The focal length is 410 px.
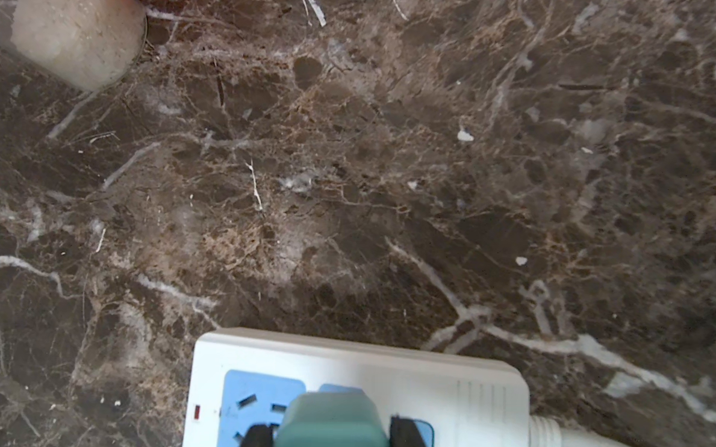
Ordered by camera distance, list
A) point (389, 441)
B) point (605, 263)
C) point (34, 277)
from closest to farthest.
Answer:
1. point (389, 441)
2. point (605, 263)
3. point (34, 277)

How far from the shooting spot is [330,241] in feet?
0.631

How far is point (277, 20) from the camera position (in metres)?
0.216

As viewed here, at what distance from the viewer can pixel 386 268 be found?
18.6 cm

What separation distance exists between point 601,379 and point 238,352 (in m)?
0.142

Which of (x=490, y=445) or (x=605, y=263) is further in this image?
(x=605, y=263)

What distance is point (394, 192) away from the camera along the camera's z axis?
19.1 centimetres

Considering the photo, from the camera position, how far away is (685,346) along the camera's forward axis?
16.3 centimetres

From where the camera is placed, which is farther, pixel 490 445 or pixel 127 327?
pixel 127 327

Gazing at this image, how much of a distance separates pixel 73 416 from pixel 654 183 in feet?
0.955

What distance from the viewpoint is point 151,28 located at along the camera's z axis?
0.230 metres

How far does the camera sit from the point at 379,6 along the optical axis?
20.6 centimetres

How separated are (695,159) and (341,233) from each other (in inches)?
5.82

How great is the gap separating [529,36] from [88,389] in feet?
0.893

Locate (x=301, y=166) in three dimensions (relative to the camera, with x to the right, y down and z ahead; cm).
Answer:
(-2.9, -2.7, 20.1)

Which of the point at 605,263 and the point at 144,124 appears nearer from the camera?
the point at 605,263

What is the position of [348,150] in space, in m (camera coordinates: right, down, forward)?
(-0.005, -0.034, 0.197)

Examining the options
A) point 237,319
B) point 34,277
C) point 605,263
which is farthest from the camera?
point 34,277

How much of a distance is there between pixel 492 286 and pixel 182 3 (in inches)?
8.78

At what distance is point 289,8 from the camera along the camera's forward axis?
0.216 m

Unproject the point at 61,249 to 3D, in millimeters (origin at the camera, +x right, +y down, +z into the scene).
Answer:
(-169, 13, 218)

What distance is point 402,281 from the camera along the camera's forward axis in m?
0.184

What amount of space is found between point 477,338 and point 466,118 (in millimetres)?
92
